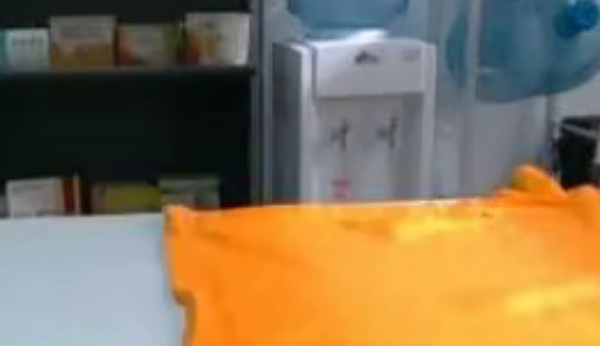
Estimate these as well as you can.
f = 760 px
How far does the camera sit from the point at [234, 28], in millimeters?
1676
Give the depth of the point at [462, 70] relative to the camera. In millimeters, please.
1799
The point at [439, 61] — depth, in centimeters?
194.8
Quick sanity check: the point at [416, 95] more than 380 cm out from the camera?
no
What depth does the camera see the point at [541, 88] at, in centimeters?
173.8
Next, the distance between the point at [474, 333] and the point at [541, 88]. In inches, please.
54.5
